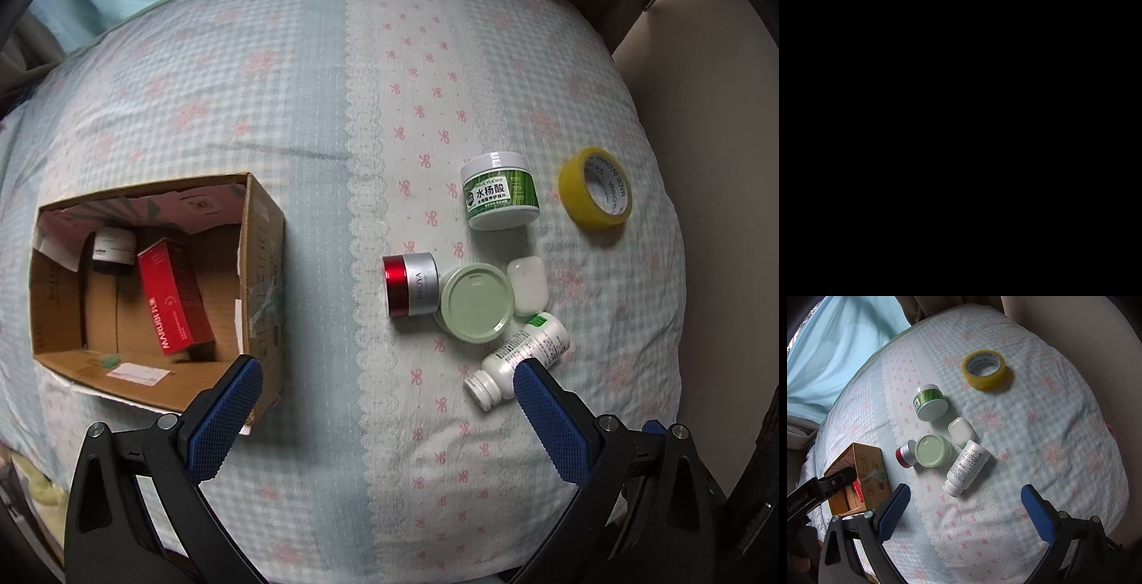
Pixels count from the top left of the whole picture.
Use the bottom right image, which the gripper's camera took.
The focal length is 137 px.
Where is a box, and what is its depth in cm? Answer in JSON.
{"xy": [869, 471], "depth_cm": 26.9}
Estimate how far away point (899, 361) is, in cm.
37.8
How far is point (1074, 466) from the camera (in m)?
0.20
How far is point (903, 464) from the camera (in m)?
0.27
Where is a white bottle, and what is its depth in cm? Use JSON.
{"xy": [968, 467], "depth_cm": 23.0}
